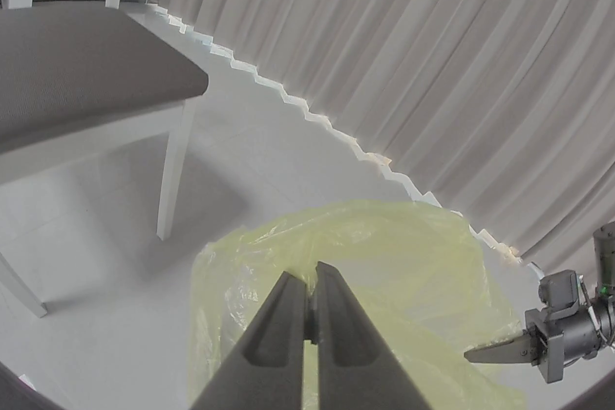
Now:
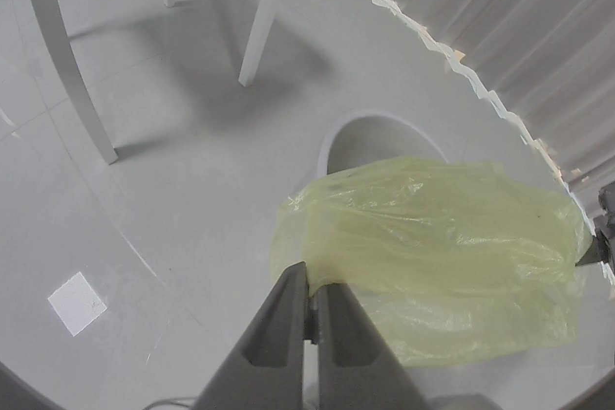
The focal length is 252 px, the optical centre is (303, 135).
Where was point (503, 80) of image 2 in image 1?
[438, 179]
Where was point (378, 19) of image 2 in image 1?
[309, 138]
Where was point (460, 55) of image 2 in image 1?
[390, 163]
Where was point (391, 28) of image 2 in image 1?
[321, 146]
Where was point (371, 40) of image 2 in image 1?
[298, 165]
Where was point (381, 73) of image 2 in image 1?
[306, 202]
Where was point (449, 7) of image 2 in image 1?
[376, 118]
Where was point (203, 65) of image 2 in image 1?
[125, 217]
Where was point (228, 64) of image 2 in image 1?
[149, 214]
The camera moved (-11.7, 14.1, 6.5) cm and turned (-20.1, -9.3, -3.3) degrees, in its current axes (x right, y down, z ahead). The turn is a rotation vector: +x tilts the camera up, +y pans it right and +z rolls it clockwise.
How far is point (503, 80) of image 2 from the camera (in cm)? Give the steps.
In image 1: (438, 179)
Lens distortion: too large to triangulate
Estimated depth ≈ 109.8 cm
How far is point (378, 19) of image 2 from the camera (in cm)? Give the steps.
In image 1: (309, 138)
Lens distortion: too large to triangulate
Estimated depth ≈ 111.0 cm
